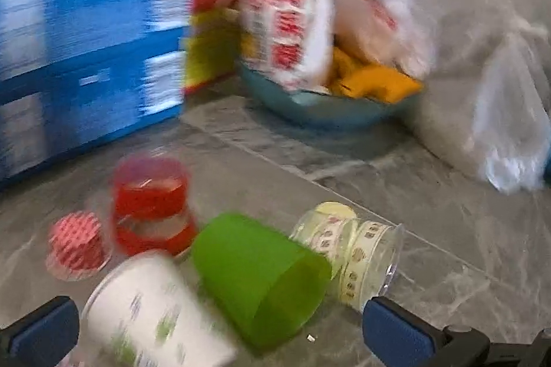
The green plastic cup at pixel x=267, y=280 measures 2.6 in across.
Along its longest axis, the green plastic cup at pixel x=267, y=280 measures 3.9 in.
